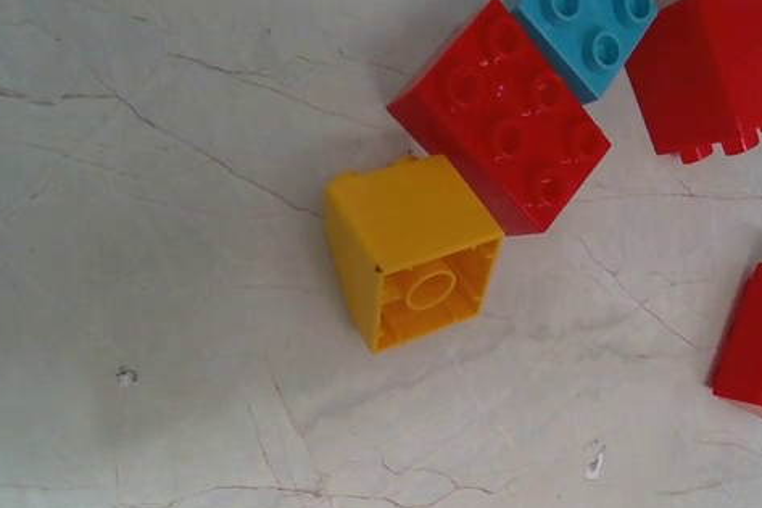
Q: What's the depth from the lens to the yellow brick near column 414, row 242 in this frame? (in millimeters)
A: 136 mm
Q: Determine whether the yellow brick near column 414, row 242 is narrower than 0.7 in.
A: no
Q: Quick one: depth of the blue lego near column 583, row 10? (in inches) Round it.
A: 6 in
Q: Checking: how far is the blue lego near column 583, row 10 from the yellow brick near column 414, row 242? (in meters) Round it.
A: 0.08 m
